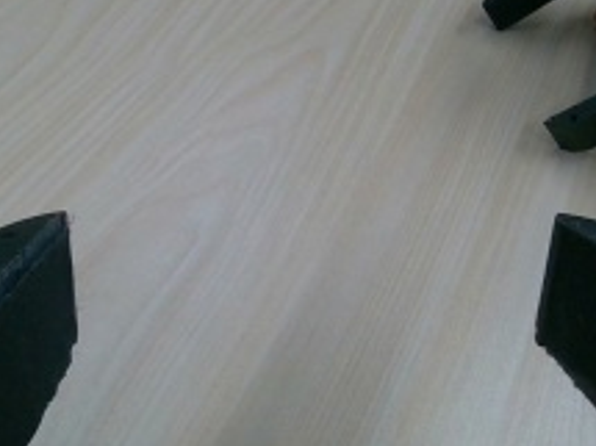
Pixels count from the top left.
Estimate, in the real 3D scene, the distance from the spot at [76, 164] to the spot at [164, 419]. Use mm. Roughly is fine.
=> 114 millimeters
Give me the depth of the spot at [231, 331]. Use mm. Roughly is fine.
=> 211 millimeters
How far into the scene is the spot at [164, 419], counting from the camera (mm)? Roughly is fine.
=> 191 millimeters
Please tell me the depth of the spot at [577, 397] as seen from the camera. Use mm. Roughly is fine.
=> 212 millimeters
